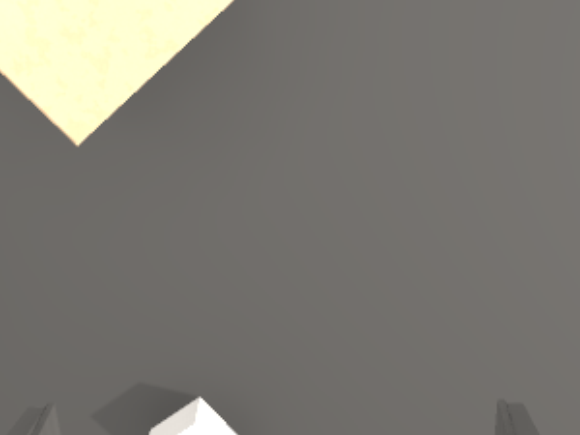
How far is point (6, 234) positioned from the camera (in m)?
0.229

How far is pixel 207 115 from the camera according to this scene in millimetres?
216

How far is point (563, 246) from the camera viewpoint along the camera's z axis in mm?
227

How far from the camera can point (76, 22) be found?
180 mm

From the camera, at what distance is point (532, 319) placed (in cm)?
23.6

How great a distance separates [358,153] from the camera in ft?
0.717

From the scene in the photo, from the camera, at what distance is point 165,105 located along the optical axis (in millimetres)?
215

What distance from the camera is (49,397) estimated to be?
249 mm

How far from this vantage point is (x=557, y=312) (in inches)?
9.24
